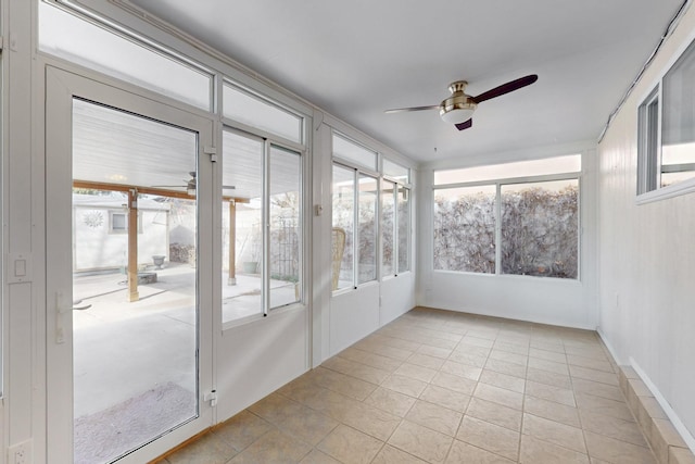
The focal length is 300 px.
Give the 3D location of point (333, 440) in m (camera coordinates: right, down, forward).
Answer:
(-0.09, 1.39, 2.01)

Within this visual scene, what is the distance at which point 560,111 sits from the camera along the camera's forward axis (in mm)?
3182

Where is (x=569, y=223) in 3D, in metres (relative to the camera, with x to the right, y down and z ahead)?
(3.23, -0.13, 4.38)

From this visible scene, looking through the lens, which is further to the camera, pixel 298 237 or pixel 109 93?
pixel 298 237

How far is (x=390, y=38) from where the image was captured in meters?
1.99

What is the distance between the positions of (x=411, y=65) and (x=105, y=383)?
114 inches

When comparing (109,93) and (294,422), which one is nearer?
(109,93)

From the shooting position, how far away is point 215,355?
2.14m

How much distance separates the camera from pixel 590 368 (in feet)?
9.96

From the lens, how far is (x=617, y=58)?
220 centimetres

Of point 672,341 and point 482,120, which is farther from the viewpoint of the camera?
point 482,120

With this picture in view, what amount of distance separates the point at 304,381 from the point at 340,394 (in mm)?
405

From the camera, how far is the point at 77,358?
1566mm

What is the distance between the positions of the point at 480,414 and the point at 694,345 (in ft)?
4.41

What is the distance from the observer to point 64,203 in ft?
4.91

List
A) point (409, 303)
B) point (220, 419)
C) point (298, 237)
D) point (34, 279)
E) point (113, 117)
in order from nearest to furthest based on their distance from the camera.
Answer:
point (34, 279) → point (113, 117) → point (220, 419) → point (298, 237) → point (409, 303)

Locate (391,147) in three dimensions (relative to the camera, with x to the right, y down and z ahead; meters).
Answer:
(0.66, -1.27, 4.51)

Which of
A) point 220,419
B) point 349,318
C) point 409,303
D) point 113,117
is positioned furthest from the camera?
point 409,303

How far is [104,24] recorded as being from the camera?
1644 millimetres

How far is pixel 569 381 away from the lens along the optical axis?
2793 mm

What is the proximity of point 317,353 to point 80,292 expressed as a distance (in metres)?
2.10

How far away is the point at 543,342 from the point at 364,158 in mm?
3259

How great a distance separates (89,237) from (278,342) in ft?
5.30
